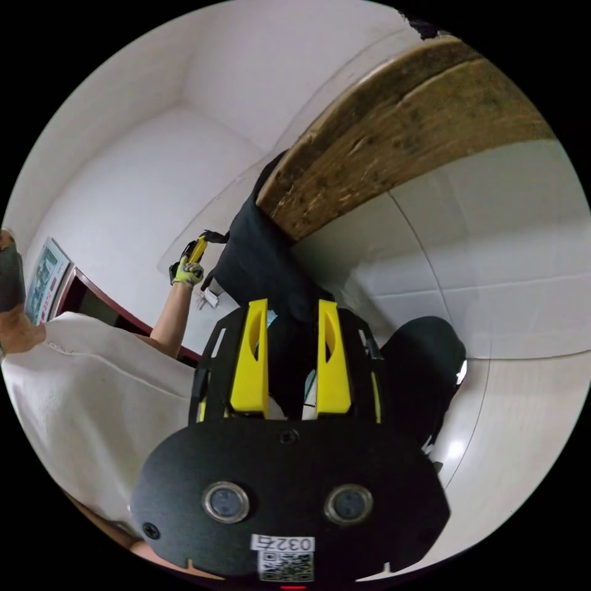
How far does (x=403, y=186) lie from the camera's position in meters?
0.126

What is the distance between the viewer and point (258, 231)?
0.210 meters

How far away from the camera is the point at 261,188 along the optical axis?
0.177 metres
